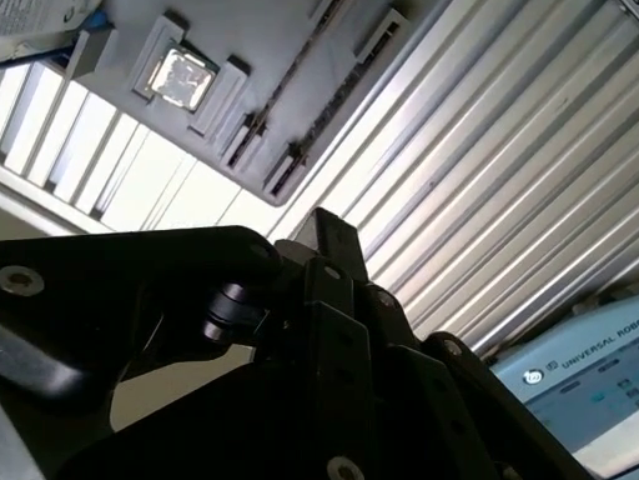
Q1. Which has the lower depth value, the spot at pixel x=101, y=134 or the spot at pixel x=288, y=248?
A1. The spot at pixel x=288, y=248

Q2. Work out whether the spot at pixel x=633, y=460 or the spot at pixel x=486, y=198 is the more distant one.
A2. The spot at pixel x=633, y=460

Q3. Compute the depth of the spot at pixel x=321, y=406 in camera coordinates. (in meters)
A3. About 0.072m

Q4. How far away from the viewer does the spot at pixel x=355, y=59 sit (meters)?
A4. About 0.327m

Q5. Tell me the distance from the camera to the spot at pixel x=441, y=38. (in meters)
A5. About 0.329m

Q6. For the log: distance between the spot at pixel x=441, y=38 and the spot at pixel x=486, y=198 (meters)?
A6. About 0.123m

